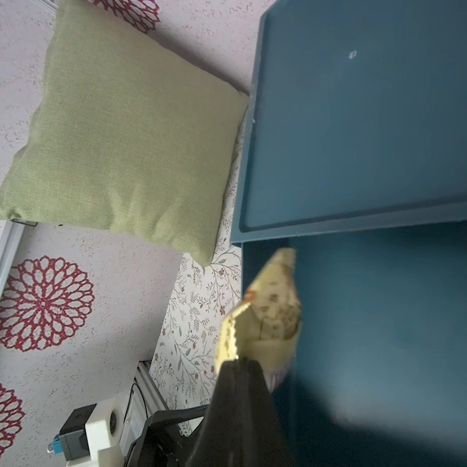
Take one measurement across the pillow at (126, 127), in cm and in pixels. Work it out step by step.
Real size ≈ 36.9 cm
Opposite edges: (103, 228), (147, 36)
Size in pixels = √((147 - 103)² + (228 - 36)²) = 197 px
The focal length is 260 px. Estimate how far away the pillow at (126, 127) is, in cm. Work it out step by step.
Depth = focal length · real size / size in pixels = 260 · 36.9 / 197 = 48.7 cm
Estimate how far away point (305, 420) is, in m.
0.197
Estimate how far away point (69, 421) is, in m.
0.257
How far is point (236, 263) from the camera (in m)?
0.544
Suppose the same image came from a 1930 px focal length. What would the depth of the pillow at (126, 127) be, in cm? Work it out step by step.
Depth = focal length · real size / size in pixels = 1930 · 36.9 / 197 = 361.5 cm
